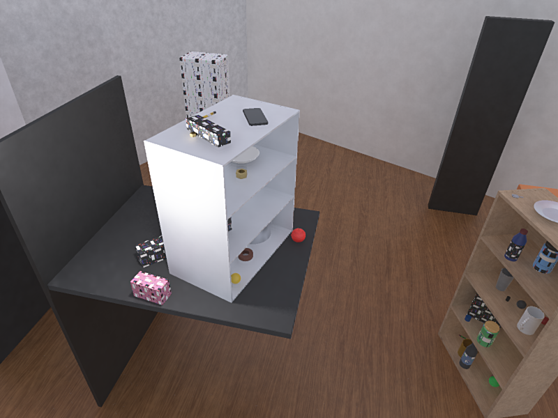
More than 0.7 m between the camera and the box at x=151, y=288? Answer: yes
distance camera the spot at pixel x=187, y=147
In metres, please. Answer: Close to 1.22 m.
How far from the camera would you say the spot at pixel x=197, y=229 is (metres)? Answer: About 1.34 m.
